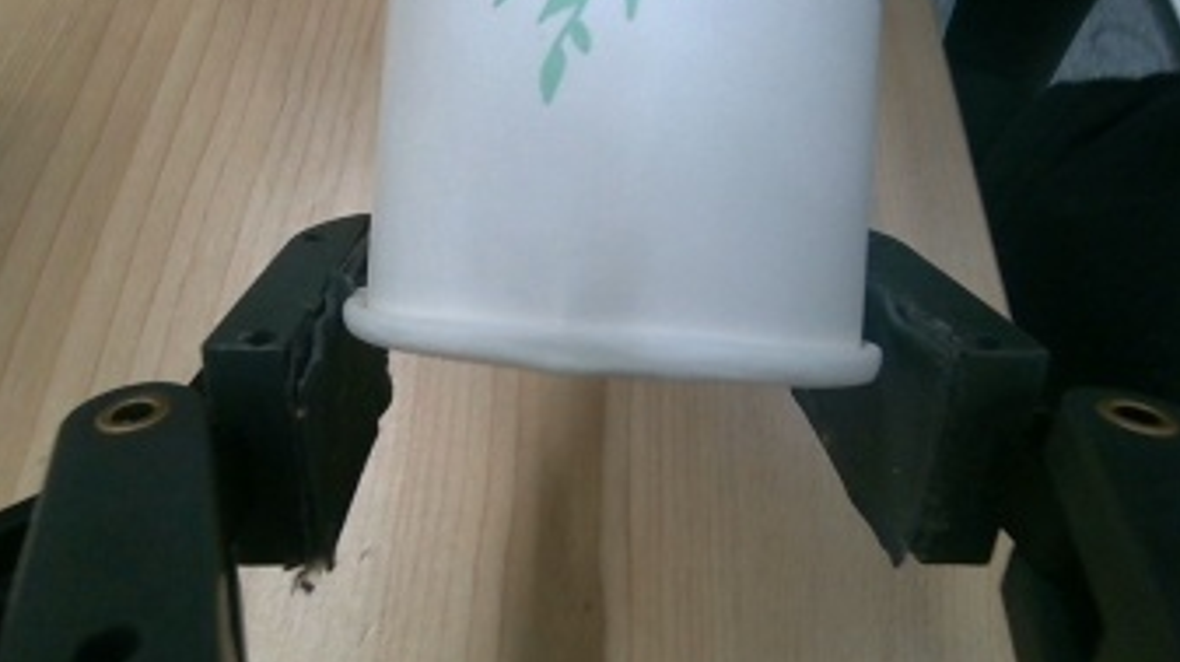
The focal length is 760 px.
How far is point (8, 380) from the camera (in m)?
0.163
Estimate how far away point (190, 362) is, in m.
0.165
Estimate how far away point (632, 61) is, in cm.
7.0
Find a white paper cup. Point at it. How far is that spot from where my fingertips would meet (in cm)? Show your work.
Where the fingertips would meet: at (610, 297), depth: about 11.2 cm
White paper cup: at (628, 134), depth: about 7.0 cm
Forward = object depth - fingertip depth = 7.0 - 11.2 = -4.2 cm
Right of the fingertips: about -0.2 cm
Down from the fingertips: about -1.6 cm
Total distance = sqrt(forward^2 + right^2 + down^2) = sqrt((-4.2)^2 + (-0.2)^2 + (-1.6)^2) = 4.5 cm
